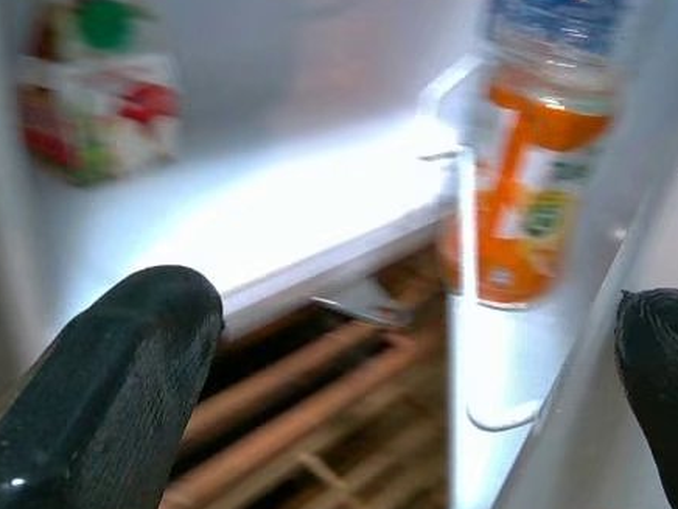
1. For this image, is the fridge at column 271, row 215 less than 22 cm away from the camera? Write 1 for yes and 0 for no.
0
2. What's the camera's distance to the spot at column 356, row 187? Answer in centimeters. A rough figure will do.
roughly 40 cm
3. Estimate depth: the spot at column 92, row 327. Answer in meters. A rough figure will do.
roughly 0.07 m
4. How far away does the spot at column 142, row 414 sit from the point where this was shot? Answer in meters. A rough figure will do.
roughly 0.07 m
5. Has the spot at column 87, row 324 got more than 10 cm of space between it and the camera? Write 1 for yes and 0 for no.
0
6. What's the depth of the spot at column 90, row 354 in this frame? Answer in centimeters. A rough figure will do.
roughly 7 cm
